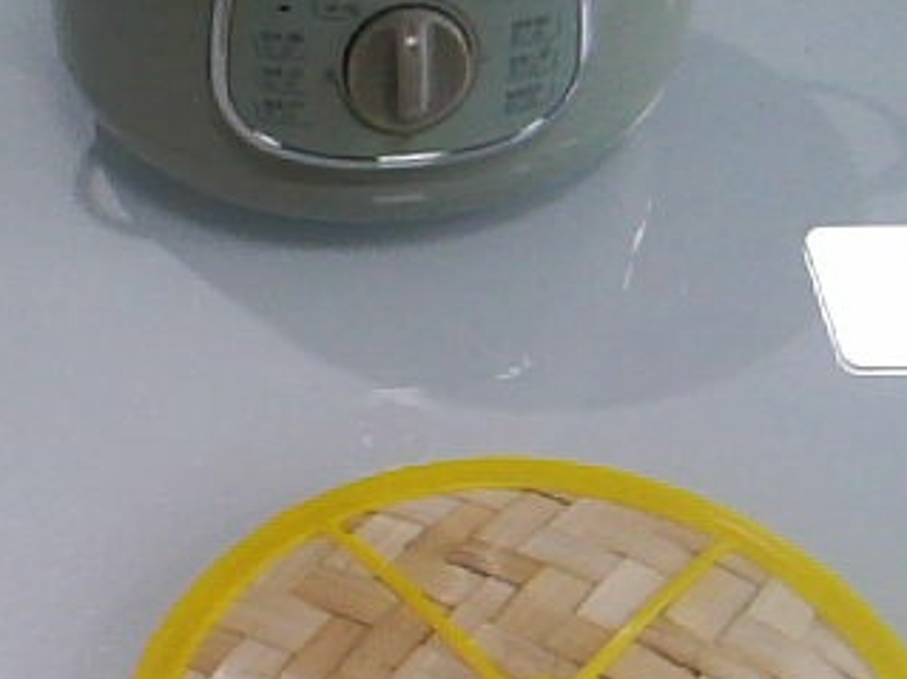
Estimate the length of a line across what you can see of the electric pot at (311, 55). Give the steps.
True size ≈ 21.8 cm
Opposite edges: (66, 58), (675, 58)
Apparent size = 675 − 66 = 609 px
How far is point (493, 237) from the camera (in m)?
0.522
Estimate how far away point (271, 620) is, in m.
0.385
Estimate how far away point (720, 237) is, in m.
0.517
